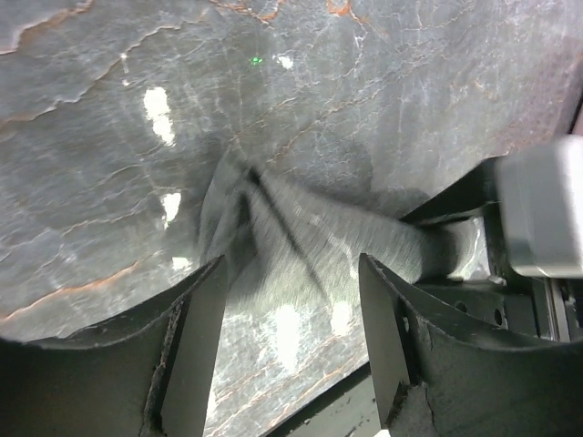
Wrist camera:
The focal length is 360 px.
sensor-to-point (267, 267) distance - 7.7 inches.
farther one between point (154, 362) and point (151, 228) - Point (151, 228).
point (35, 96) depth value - 4.8 inches.
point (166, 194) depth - 6.5 inches.
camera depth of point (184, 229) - 7.0 inches.
